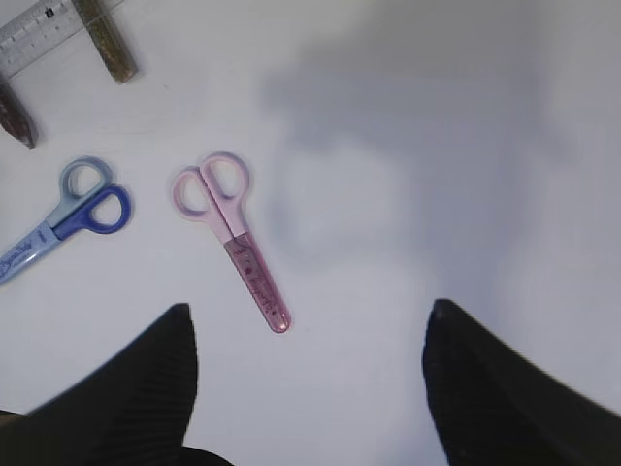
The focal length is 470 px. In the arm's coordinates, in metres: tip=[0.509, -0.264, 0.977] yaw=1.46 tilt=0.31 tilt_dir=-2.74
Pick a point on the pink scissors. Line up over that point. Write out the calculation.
Pink scissors: at (234, 238)
Going straight down, the gripper lands at: (347, 208)
Gap right in the picture: about -0.073 m
Gap up in the picture: about -0.019 m
Picture right, in the arm's axes = (cos(yaw), sin(yaw)) = (cos(1.46), sin(1.46)) = (0.111, 0.994)
Picture up, in the arm's axes = (-sin(yaw), cos(yaw)) = (-0.994, 0.111)
Move = gap right * picture right + gap up * picture up = -0.073 * (0.111, 0.994) + (-0.019) * (-0.994, 0.111) = (0.011, -0.075) m
New position = tip + move = (0.509, -0.264) + (0.011, -0.075) = (0.520, -0.339) m
Length of the move = sqrt(0.011^2 + (-0.075)^2) = 0.076 m
Lined up before moving (within 0.02 m)? 0.076 >= 0.02, so no
